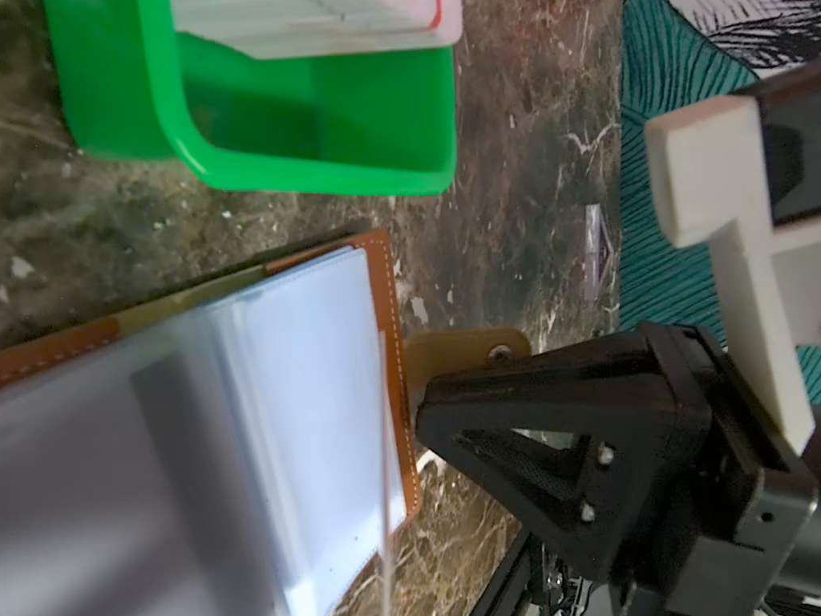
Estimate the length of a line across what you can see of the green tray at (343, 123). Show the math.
Physical span ≈ 9.4 cm
Edge pixels: (47, 16), (455, 127)
Apparent span = √((455 − 47)² + (127 − 16)²) = 423 px
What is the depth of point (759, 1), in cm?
51.4
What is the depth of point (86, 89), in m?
0.091
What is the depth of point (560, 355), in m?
0.190
